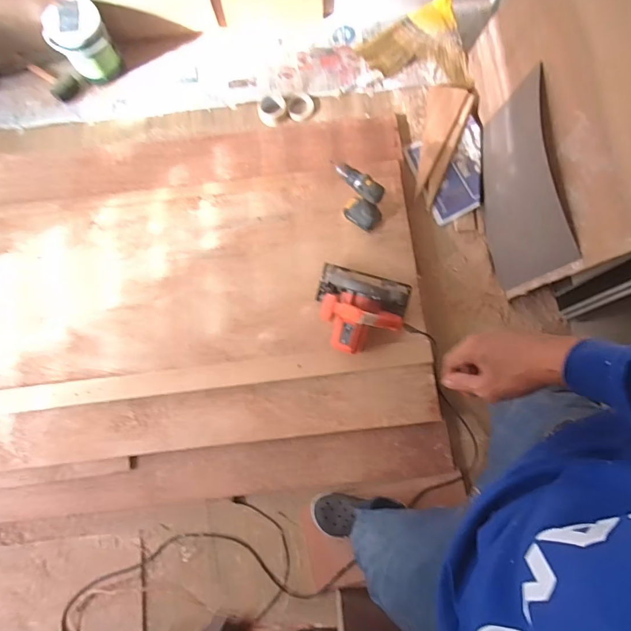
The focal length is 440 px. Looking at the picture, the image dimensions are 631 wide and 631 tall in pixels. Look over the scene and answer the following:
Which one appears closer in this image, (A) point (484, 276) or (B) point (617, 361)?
(B) point (617, 361)

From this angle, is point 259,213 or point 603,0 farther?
point 259,213

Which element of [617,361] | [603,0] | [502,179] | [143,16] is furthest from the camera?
[143,16]

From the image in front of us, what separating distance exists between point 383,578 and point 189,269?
3.490 feet

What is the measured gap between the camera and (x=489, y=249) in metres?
1.47

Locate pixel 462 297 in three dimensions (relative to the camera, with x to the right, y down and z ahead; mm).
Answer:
(488, -58, 1463)

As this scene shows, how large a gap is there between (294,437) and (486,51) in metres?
1.41

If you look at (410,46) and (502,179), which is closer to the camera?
(502,179)

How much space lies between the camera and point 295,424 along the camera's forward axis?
1.35 m

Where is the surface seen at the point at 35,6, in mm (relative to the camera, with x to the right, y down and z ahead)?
(-914, -1010, 1469)

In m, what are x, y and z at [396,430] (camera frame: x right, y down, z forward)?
(0.251, 0.356, 1.353)

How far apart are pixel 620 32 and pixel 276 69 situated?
1061mm

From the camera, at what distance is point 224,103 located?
1.59m

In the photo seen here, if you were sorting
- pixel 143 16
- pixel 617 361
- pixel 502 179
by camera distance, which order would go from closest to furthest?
1. pixel 617 361
2. pixel 502 179
3. pixel 143 16

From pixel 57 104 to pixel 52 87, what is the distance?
0.171 feet

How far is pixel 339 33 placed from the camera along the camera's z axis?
5.312 feet

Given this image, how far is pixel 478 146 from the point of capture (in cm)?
149.2

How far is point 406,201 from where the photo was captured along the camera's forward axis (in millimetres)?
1518

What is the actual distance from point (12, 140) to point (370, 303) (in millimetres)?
1364

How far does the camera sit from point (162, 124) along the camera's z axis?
1.59 m

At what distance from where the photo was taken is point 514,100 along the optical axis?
1.33 m

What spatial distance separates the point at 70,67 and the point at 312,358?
1313 mm

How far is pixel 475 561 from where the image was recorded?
457 mm
